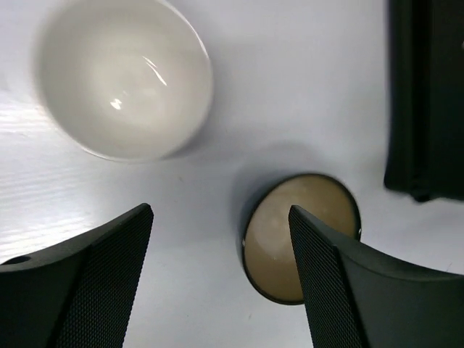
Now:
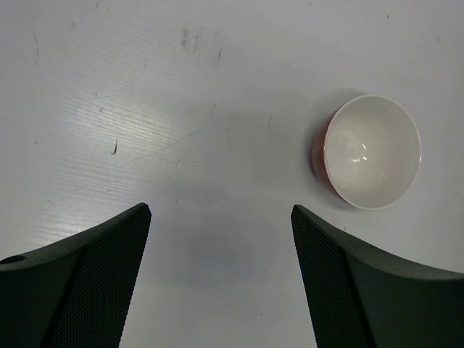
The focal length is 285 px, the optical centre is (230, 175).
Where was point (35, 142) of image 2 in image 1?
out of view
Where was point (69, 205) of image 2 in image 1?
out of view
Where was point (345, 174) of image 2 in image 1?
[159, 116]
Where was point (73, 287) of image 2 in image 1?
on the gripper
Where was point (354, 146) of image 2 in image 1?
[158, 76]
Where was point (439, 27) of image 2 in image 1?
out of view
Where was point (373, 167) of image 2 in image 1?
[185, 96]
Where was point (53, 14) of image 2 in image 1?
out of view
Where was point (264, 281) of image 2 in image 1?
hidden
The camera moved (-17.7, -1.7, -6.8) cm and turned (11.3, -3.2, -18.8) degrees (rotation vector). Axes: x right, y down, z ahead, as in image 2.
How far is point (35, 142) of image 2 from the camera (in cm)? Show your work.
Match in image 1: out of view, so can't triangulate
Depth ≈ 26.1 cm
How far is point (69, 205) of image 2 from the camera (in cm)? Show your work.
Match in image 1: out of view, so can't triangulate
Depth ≈ 27.1 cm
